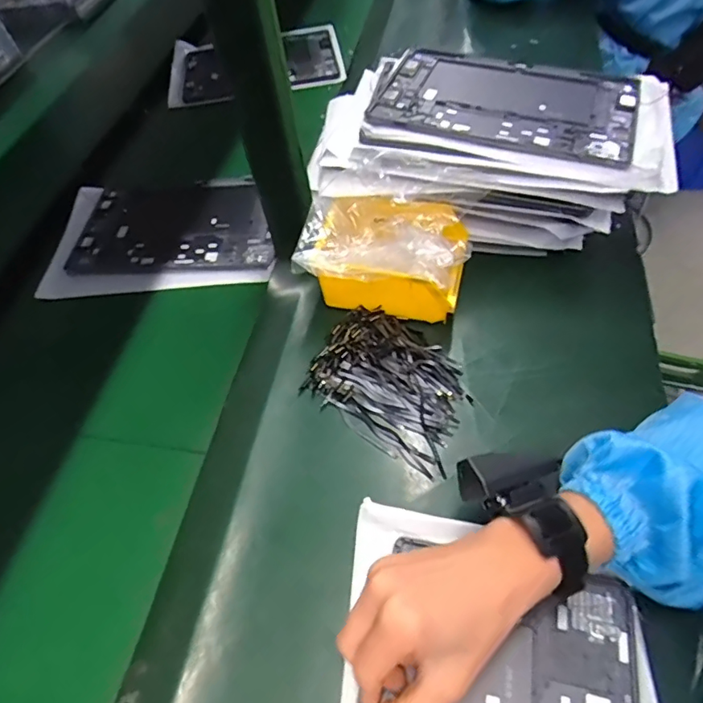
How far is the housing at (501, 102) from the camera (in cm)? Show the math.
Opposite edges: (374, 93), (635, 133)
Physical span ≈ 26.9 cm
Apparent span = √((635 − 374)² + (133 − 93)²) = 264 px
Focal length ≈ 520 px
Distance from the camera = focal length × physical span / apparent span = 520 × 26.9 / 264 = 53.0 cm
